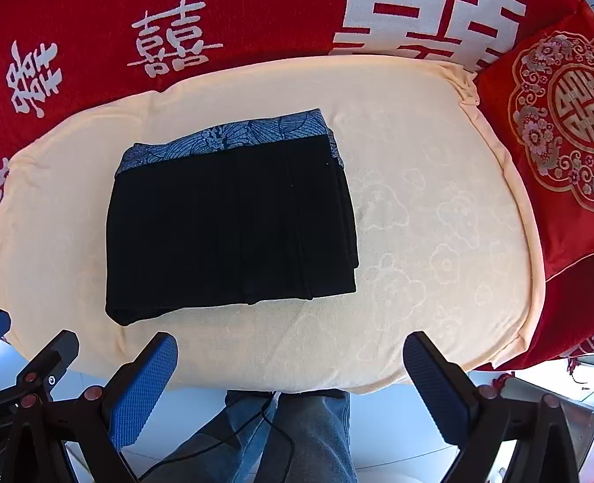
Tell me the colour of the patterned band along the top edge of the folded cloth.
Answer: The patterned band is blue with darker lines.
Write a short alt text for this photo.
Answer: A folded black cloth with a blue patterned edge lies on a cream padded surface surrounded by red fabric with pale Chinese characters, with open gripper jaws in the foreground.
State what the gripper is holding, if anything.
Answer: Nothing; its jaws are open and empty.
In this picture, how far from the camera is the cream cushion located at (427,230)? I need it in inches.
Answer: The cream cushion located at (427,230) lies at roughly 12.8 inches from the camera.
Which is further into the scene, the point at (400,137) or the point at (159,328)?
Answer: Comparing the point at (159,328) and the point at (400,137), the more distant object is the point at (400,137).
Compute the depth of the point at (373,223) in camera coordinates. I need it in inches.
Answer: The camera's distance to the point at (373,223) comes out to 12.9 inches.
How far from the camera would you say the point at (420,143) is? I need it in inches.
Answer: Seen from the camera, the point at (420,143) lies at a depth of 14.2 inches.
